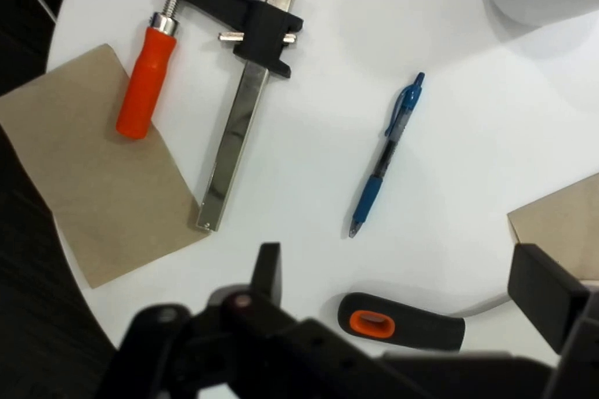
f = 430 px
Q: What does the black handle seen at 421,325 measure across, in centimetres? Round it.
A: 3 cm
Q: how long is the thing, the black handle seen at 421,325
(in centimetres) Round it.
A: 10 cm
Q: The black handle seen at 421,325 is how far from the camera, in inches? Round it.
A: 13 in
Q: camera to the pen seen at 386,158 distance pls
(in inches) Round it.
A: 13 in
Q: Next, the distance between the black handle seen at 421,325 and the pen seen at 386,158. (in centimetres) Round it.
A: 14 cm
